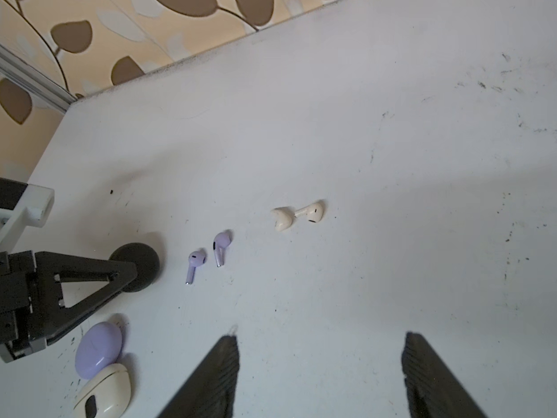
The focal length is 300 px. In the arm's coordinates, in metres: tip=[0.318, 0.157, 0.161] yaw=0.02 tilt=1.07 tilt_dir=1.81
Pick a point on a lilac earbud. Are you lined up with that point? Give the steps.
Lilac earbud: at (221, 239)
Going straight down, the gripper lands at: (396, 369)
Error right in the picture ~ -0.165 m
Error up in the picture ~ 0.112 m
Picture right, in the arm's axes = (cos(yaw), sin(yaw)) = (cos(0.02), sin(0.02)) = (1.000, 0.020)
Picture up, in the arm's axes = (-sin(yaw), cos(yaw)) = (-0.020, 1.000)
Move = error right * picture right + error up * picture up = -0.165 * (1.000, 0.020) + 0.112 * (-0.020, 1.000) = (-0.167, 0.109) m
New position = tip + move = (0.318, 0.157) + (-0.167, 0.109) = (0.151, 0.266) m
Length of the move = sqrt((-0.167)**2 + 0.109**2) = 0.199 m
Lined up (within 0.02 m)? 0.199 >= 0.02, so no
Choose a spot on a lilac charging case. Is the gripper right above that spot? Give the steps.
Lilac charging case: at (99, 347)
Going straight down, the gripper lands at: (396, 369)
Error right in the picture ~ -0.290 m
Error up in the picture ~ 0.021 m
Picture right, in the arm's axes = (cos(yaw), sin(yaw)) = (cos(0.02), sin(0.02)) = (1.000, 0.020)
Picture up, in the arm's axes = (-sin(yaw), cos(yaw)) = (-0.020, 1.000)
Move = error right * picture right + error up * picture up = -0.290 * (1.000, 0.020) + 0.021 * (-0.020, 1.000) = (-0.290, 0.015) m
New position = tip + move = (0.318, 0.157) + (-0.290, 0.015) = (0.028, 0.172) m
Length of the move = sqrt((-0.290)**2 + 0.015**2) = 0.290 m
Lined up (within 0.02 m)? 0.290 >= 0.02, so no
